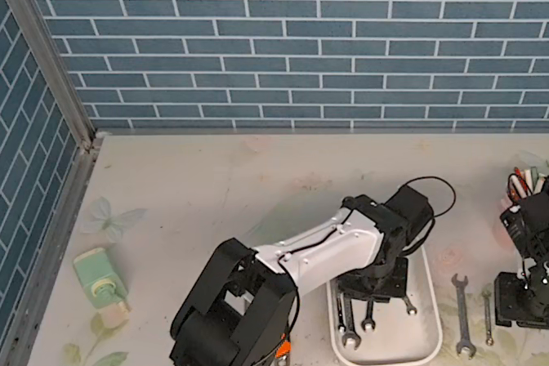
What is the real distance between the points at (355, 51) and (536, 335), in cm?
58.8
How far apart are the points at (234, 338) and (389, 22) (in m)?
0.681
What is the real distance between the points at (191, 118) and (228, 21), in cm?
26.0
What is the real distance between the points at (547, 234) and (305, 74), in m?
0.624
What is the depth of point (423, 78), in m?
1.164
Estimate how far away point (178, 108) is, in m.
1.226
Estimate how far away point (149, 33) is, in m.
1.086
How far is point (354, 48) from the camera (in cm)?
111.0
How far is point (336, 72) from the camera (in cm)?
115.0
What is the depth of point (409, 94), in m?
1.193
